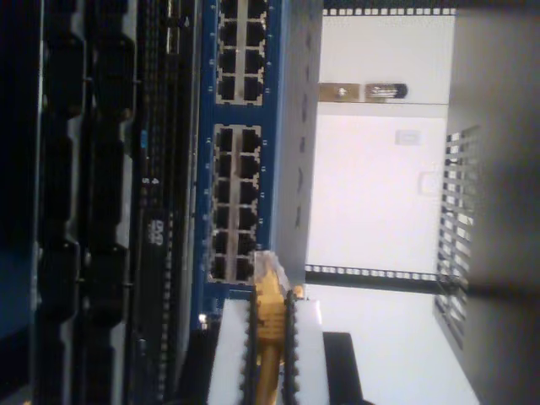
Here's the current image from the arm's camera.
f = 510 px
Of the surface at (442, 239) and the port block at (237, 203), the one sitting further away is the surface at (442, 239).
The 3D distance between the blue network switch at (291, 126) and the port block at (237, 203) comes to 2.7 inches.
The surface at (472, 62) sits 20.9 inches from the camera.
Of the blue network switch at (291, 126) and the surface at (250, 110), the camera is closer to the surface at (250, 110).
The depth of the surface at (138, 46) is 10.8 inches.
